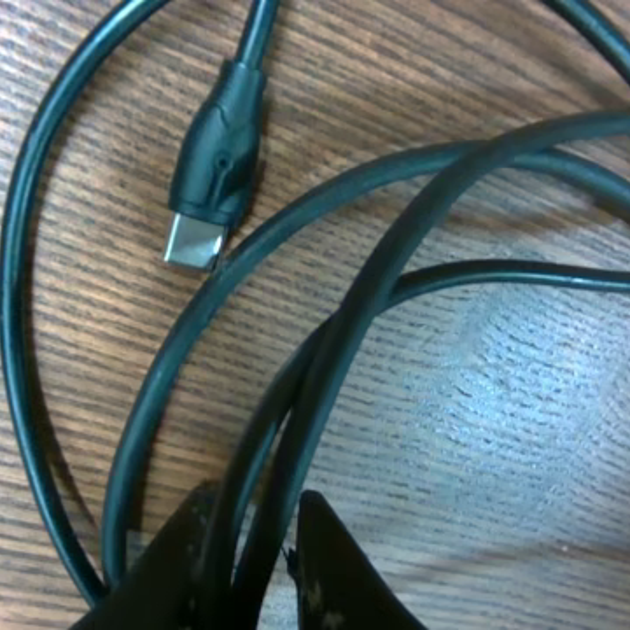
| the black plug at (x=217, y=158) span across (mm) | 11 |
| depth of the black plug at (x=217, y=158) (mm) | 78 |
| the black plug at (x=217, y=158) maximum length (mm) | 29 |
